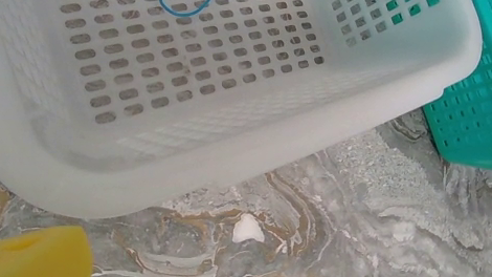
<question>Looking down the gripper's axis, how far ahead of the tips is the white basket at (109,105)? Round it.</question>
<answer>Roughly 14 centimetres</answer>
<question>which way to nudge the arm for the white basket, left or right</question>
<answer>Left</answer>
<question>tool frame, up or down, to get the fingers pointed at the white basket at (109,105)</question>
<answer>Down</answer>
